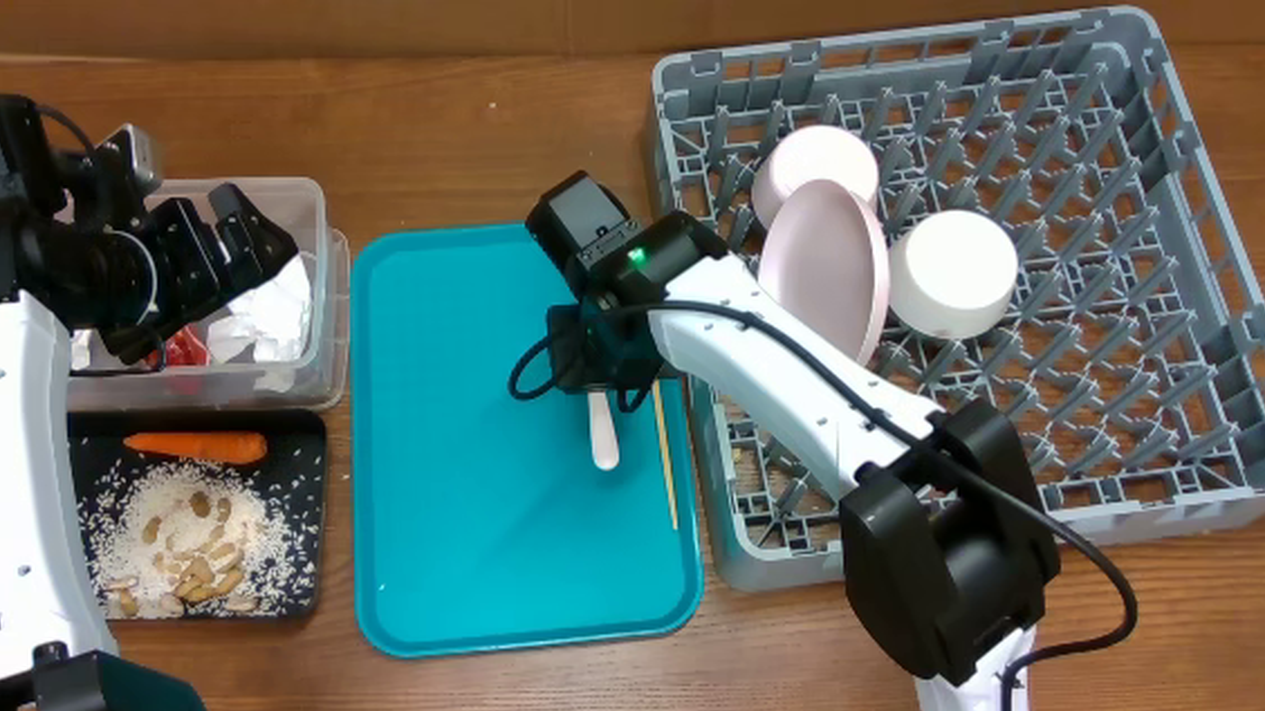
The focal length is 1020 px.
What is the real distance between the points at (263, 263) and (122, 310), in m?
0.087
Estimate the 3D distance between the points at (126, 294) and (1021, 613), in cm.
53.1
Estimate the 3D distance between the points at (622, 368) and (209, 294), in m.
0.292
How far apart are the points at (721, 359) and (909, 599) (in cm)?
16.5
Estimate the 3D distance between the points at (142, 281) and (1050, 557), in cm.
53.0
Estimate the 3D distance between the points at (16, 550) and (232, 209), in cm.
28.9
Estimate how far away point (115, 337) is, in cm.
66.4
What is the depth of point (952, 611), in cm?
50.6
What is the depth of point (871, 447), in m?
0.500
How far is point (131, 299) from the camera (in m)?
0.604
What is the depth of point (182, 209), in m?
0.631
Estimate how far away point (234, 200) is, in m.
0.649
